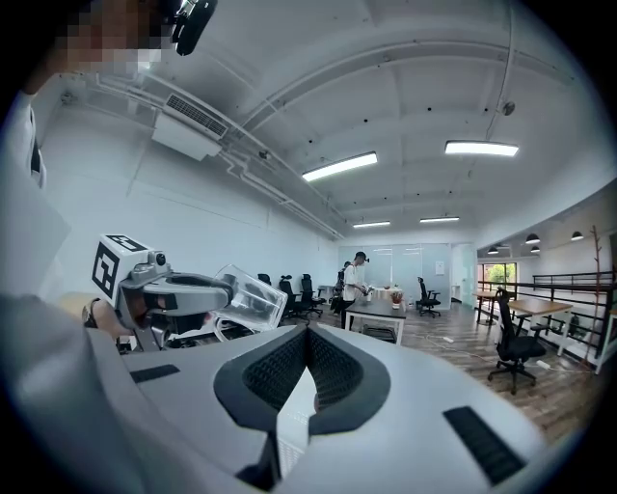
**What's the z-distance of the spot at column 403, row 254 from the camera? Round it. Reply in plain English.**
That's 4.6 metres.

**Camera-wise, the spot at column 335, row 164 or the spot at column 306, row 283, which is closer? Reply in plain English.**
the spot at column 335, row 164

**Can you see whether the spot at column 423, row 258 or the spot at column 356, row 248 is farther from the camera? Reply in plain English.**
The spot at column 356, row 248, I'd say.

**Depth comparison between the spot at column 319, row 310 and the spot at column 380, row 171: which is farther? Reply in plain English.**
That would be the spot at column 319, row 310.

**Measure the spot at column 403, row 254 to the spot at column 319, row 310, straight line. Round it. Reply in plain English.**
Roughly 3.4 metres in a straight line.

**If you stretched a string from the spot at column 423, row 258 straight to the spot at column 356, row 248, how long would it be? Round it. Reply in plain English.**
Around 2.5 metres.

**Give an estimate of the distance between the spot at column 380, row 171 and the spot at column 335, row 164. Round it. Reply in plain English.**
Looks like 1.8 metres.

